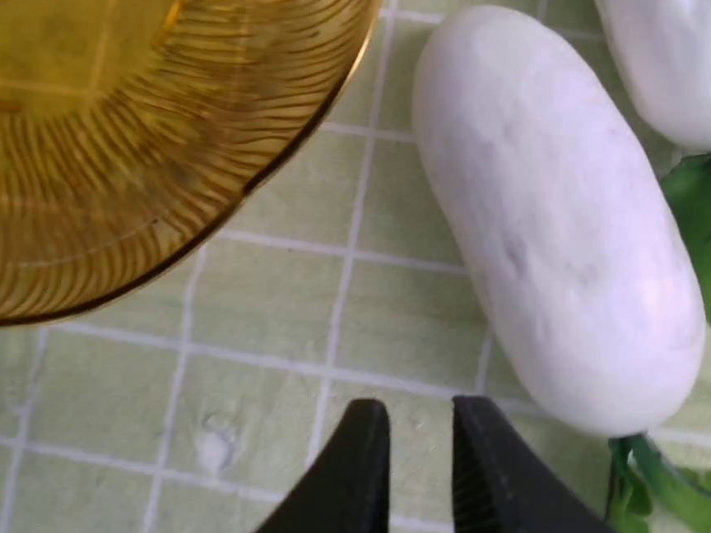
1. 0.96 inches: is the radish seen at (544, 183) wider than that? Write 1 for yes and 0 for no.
1
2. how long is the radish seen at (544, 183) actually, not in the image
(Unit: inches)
4.8 inches
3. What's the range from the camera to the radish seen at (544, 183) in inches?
7.2 inches
